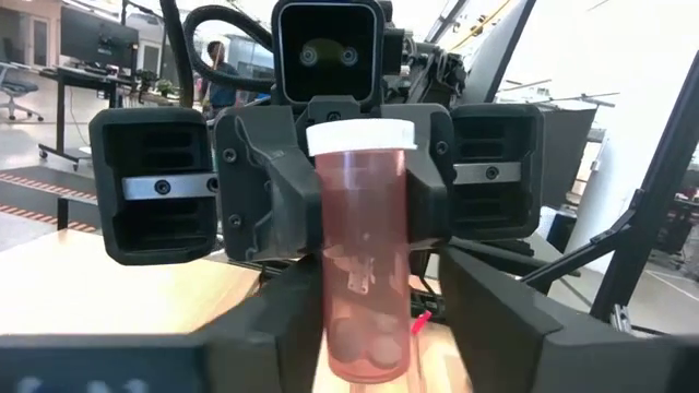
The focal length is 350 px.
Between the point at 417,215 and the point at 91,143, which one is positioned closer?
the point at 417,215

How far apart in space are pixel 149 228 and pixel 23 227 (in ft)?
9.454

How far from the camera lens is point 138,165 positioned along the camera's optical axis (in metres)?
0.144

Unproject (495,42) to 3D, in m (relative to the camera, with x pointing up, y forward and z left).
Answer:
(0.391, 0.871, -0.354)

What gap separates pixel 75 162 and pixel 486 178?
4.321 meters

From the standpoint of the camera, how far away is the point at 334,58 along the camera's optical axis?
0.536ft

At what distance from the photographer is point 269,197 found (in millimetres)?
134

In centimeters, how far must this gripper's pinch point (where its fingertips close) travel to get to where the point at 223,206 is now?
6.4

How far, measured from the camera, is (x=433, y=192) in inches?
3.16

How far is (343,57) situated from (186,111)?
0.240 feet

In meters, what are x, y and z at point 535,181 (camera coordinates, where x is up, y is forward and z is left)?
(0.008, 0.160, -0.083)

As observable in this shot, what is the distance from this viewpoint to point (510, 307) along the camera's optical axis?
0.067 m

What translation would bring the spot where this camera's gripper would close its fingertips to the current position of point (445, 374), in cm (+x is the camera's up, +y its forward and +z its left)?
(-22.0, 36.9, -11.6)

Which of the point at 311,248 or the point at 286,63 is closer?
the point at 311,248

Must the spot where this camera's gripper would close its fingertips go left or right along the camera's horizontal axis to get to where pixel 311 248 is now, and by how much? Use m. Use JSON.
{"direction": "left", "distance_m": 0.020}

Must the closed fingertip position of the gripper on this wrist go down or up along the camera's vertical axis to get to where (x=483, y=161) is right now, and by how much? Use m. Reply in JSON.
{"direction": "up", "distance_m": 0.037}

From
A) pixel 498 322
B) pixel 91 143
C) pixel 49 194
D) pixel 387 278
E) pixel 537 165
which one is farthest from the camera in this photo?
pixel 49 194

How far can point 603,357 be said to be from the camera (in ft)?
0.149

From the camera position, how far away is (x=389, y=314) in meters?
0.092

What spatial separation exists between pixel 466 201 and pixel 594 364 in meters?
0.125

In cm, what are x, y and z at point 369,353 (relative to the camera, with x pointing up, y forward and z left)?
(-4.0, 9.2, -0.4)

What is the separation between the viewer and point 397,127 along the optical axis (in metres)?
0.087

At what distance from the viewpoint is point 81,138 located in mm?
3496

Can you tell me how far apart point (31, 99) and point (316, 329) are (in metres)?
5.206

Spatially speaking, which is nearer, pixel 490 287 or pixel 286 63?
pixel 490 287

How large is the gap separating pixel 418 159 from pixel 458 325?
0.046 m

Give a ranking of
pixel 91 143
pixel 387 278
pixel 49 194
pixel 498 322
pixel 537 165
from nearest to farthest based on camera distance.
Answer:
pixel 498 322, pixel 387 278, pixel 91 143, pixel 537 165, pixel 49 194
